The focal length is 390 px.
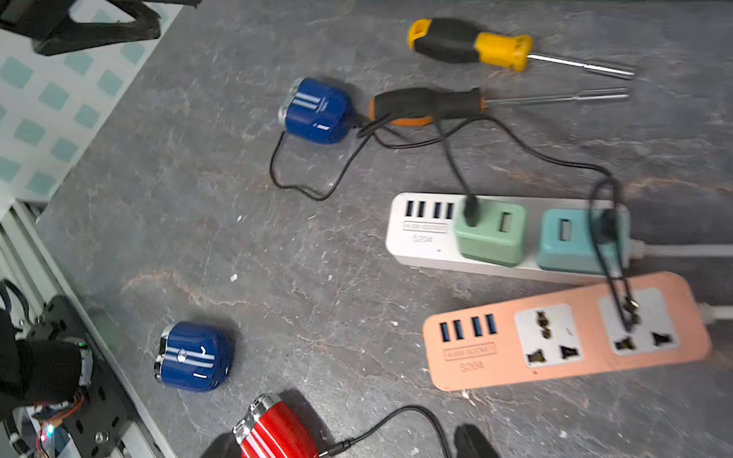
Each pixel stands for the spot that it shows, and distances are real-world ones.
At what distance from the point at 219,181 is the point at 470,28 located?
291 millimetres

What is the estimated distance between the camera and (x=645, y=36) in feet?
1.06

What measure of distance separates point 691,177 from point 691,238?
4.1 centimetres

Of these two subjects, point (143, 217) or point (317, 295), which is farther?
point (143, 217)

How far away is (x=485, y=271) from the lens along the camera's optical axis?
298 mm

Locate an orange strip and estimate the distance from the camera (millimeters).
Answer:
(566,328), 254 millimeters

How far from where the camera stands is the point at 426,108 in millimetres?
341

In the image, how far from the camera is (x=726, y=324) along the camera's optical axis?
256 mm

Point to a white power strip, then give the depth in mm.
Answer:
(422, 235), 302 mm

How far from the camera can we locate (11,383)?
0.32m

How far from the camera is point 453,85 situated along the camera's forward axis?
0.37 m

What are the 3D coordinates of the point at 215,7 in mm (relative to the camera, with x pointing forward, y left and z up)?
(527, 207, 280)

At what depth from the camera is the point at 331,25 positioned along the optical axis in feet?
1.45

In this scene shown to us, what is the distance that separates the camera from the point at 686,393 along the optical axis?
250 mm

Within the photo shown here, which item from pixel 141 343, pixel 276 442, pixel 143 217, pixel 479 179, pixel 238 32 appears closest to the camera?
pixel 276 442

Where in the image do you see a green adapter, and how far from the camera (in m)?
[488,232], 0.239 m

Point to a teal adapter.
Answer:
(573, 241)

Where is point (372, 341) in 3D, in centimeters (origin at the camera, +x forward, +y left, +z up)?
(32.1, -0.4, -8.7)

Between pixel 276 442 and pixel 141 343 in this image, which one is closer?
pixel 276 442

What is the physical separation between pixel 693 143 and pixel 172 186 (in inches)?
19.31

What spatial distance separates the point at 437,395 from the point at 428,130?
21.3 centimetres
